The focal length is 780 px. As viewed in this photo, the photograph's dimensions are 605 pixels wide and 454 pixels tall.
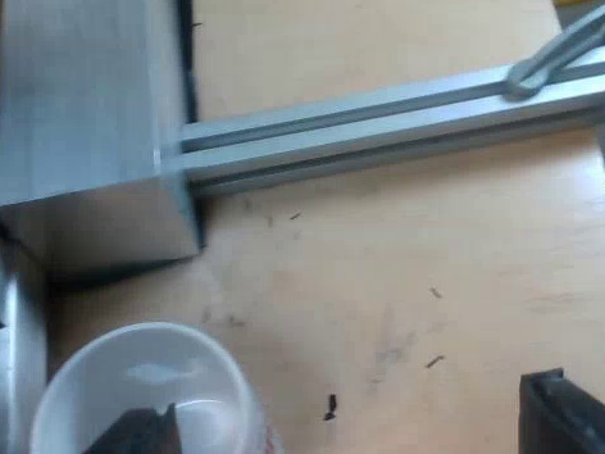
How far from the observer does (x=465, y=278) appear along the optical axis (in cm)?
40.2

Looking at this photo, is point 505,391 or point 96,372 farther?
point 505,391

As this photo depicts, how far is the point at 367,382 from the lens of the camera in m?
0.38

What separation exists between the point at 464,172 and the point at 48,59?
0.732 ft

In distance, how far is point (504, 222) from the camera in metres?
0.41

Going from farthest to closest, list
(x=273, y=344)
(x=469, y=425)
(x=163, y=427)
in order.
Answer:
(x=273, y=344) → (x=469, y=425) → (x=163, y=427)

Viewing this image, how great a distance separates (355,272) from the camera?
411 mm

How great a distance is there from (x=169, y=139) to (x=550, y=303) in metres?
0.21

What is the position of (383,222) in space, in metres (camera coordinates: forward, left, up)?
(0.423, -0.044, 0.002)

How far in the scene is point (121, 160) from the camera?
0.36 metres

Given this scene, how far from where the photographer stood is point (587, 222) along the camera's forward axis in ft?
1.34

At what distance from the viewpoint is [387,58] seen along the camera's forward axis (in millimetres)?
475

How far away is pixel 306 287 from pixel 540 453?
305 mm

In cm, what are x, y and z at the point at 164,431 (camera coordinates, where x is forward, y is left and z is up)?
(11.0, 1.9, -2.9)

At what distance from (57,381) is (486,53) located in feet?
1.01

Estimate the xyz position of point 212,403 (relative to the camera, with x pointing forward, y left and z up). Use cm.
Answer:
(38.3, 4.5, -8.7)

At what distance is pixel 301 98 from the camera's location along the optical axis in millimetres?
469

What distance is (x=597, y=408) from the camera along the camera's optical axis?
10.3 cm

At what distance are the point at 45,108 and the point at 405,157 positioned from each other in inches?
7.36

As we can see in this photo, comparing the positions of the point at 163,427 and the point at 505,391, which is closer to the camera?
the point at 163,427

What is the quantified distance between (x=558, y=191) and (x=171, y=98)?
0.21m

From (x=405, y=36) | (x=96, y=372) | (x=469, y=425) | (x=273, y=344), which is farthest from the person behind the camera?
(x=405, y=36)

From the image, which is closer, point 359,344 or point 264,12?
point 359,344
